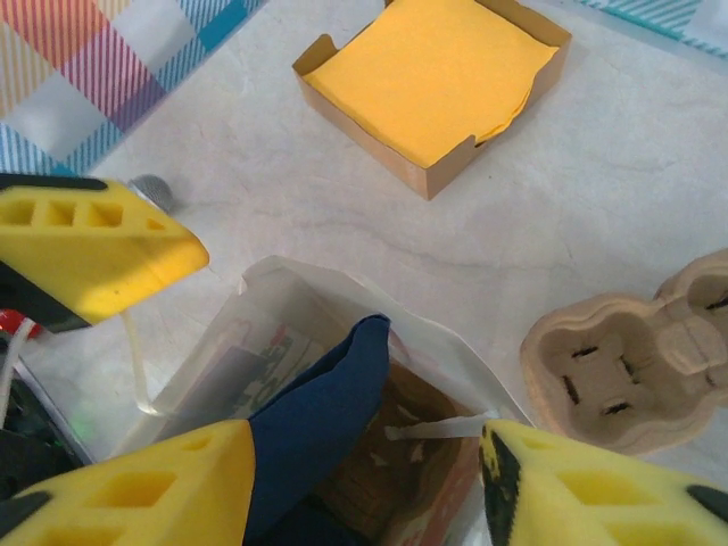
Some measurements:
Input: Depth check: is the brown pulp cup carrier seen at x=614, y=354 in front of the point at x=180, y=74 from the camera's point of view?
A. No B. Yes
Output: B.
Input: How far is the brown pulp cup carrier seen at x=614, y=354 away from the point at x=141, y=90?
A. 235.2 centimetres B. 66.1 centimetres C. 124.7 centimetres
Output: B.
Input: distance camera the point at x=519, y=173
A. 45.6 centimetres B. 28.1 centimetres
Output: A.
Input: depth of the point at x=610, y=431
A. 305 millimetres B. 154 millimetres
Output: A.
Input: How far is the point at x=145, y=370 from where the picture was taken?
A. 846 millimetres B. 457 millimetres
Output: B.
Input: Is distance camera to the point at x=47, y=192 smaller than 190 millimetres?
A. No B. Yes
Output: B.
